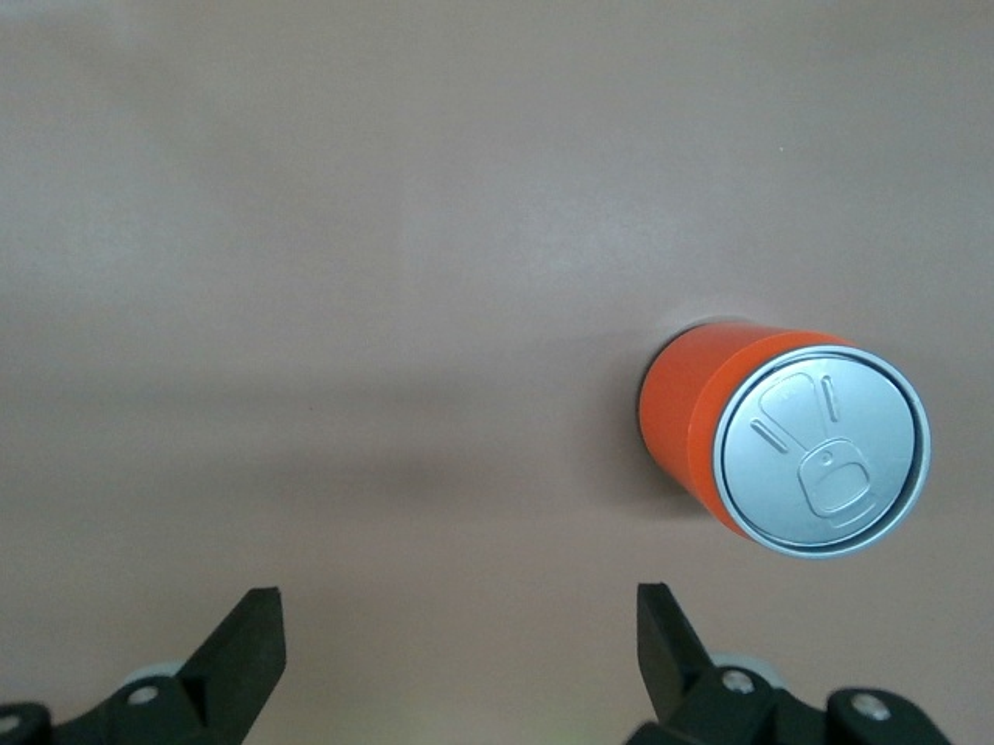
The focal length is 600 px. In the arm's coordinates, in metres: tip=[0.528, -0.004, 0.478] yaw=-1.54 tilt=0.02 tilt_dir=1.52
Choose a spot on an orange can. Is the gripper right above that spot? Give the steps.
Orange can: pixel (792, 430)
Where the gripper would land: (494, 379)
Offset right in the picture ≈ 0.224 m
Offset up in the picture ≈ -0.016 m
Picture right, in the arm's axes = (cos(yaw), sin(yaw)) = (cos(-1.54), sin(-1.54)) = (0.031, -1.000)
Picture up, in the arm's axes = (-sin(yaw), cos(yaw)) = (1.000, 0.031)
Move = offset right * picture right + offset up * picture up = 0.224 * (0.031, -1.000) + (-0.016) * (1.000, 0.031) = (-0.009, -0.224) m
Target = tip + move = (0.528, -0.004) + (-0.009, -0.224) = (0.519, -0.228) m
Distance to move = sqrt((-0.009)^2 + (-0.224)^2) = 0.224 m
Lined up (within 0.02 m)? 0.224 >= 0.02, so no
